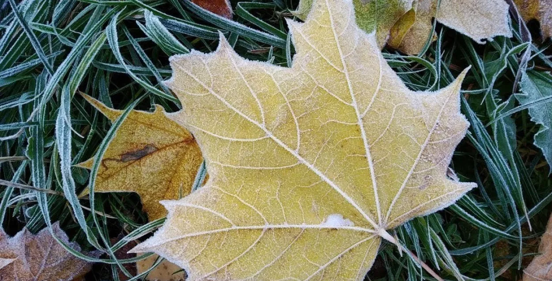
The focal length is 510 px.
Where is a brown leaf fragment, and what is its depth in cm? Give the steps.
Location: (147, 159)
Edges: (83, 95), (191, 190)
Span in pixels = √((191 - 83)² + (190 - 95)²) = 144 px
Actual span ≈ 6.4 cm
Distance from the camera = focal length · actual span / span in pixels = 510 · 6.4 / 144 = 22.7 cm
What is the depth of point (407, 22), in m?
0.230
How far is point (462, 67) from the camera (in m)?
0.259
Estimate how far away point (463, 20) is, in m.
0.235
